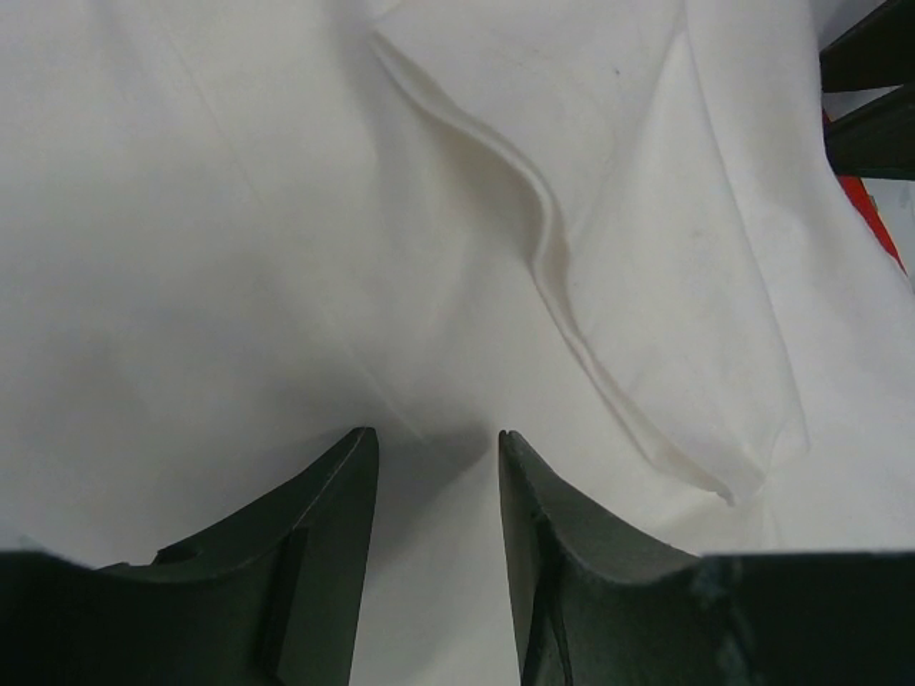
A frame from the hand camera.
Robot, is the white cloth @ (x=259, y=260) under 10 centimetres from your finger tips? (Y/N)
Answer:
Y.
